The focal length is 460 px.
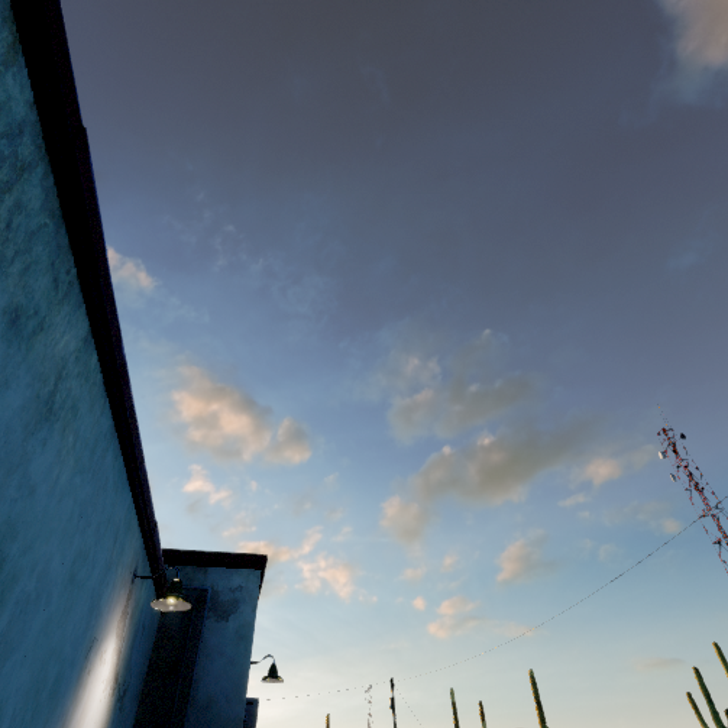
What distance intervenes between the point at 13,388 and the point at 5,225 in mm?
824

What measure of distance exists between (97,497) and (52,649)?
1079 mm

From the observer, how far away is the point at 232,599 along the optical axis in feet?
27.7

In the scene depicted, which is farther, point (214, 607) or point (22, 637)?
point (214, 607)

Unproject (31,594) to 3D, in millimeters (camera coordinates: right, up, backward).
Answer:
(-2087, -1438, -2936)

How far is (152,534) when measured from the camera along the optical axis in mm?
5938

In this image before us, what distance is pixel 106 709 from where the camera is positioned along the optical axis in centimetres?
526

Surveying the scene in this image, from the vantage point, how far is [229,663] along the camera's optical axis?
307 inches

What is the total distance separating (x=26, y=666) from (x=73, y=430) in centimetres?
151

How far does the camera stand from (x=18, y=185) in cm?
215

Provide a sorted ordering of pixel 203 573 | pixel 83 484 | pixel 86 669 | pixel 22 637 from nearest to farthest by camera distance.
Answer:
pixel 22 637 < pixel 83 484 < pixel 86 669 < pixel 203 573

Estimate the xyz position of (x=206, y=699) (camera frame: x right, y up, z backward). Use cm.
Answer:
(-249, -528, -742)

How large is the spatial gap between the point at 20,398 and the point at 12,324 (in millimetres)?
429

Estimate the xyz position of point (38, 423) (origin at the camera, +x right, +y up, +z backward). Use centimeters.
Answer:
(-189, -34, -269)

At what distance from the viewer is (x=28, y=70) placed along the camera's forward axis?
2.08 meters

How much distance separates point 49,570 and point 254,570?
6207 millimetres

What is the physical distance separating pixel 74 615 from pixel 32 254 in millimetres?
3022

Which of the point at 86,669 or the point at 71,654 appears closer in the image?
the point at 71,654

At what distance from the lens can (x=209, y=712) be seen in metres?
7.32

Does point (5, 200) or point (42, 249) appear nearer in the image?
point (5, 200)

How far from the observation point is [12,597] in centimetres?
270

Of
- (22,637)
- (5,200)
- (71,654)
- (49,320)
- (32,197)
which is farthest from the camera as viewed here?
(71,654)

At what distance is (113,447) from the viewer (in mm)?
4133
